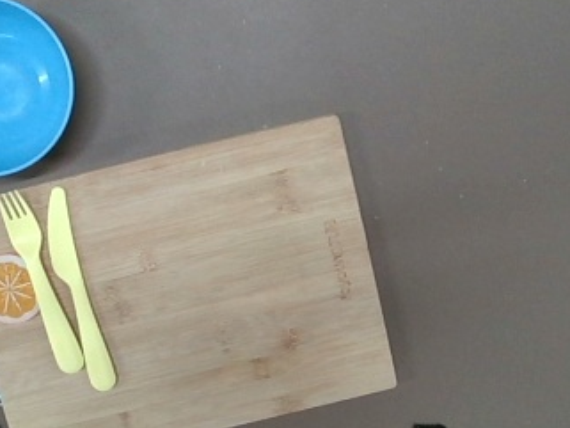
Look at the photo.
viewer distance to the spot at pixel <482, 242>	59.4 centimeters
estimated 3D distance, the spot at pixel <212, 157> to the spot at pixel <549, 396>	36.1 centimeters
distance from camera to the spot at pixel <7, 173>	50.4 centimeters
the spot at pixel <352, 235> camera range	57.2 centimeters
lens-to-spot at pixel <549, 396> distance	61.9 centimeters
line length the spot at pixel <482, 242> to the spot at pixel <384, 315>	10.3 centimeters
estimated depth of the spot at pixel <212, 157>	55.5 centimeters
